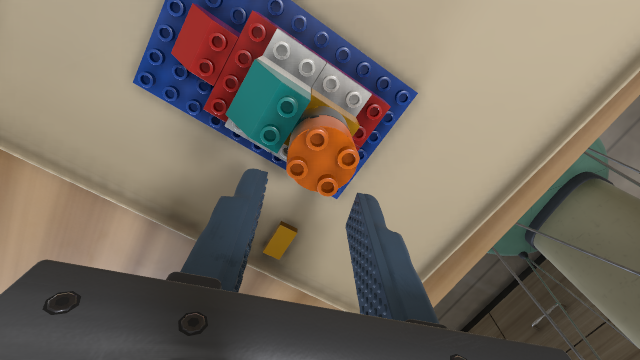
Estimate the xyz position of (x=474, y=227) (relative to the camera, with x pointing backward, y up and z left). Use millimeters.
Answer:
(-254, -38, -123)

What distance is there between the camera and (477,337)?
6.9 centimetres

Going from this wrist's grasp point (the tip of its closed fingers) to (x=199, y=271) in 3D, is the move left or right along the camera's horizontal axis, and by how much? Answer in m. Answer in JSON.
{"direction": "left", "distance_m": 0.025}

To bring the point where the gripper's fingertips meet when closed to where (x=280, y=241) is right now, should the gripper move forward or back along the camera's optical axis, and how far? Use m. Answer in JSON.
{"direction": "forward", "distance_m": 0.108}

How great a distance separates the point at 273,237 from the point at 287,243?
0.01m

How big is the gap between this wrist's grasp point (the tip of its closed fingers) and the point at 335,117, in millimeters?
42

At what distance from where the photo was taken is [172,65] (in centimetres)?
20.1

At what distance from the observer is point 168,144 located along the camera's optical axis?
0.753ft

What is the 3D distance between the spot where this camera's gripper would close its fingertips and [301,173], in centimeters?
1.8

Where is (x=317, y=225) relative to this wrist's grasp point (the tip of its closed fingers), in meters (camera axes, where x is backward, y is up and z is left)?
(-0.110, -0.028, -0.003)

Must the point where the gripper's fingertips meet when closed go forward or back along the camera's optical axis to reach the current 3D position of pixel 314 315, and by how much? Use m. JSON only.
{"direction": "back", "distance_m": 0.090}

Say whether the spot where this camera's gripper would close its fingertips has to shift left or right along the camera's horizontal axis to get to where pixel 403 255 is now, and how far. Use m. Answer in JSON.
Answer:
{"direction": "right", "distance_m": 0.035}

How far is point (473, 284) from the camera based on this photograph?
1445 mm

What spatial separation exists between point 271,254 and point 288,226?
30mm

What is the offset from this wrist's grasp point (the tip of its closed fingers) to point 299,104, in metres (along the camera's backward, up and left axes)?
(0.003, 0.045, 0.004)

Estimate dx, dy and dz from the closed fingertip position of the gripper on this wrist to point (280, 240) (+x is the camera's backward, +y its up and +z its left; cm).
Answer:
(-10.8, -4.0, 2.7)

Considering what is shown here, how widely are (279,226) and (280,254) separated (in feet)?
0.09

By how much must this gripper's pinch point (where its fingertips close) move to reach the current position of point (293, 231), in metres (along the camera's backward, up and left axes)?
(-0.104, -0.032, 0.016)

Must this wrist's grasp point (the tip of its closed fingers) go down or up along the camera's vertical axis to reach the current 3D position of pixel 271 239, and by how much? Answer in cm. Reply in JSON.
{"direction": "down", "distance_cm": 3.9}

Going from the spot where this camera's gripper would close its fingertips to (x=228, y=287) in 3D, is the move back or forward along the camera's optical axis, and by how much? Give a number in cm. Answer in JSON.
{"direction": "back", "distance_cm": 7.2}
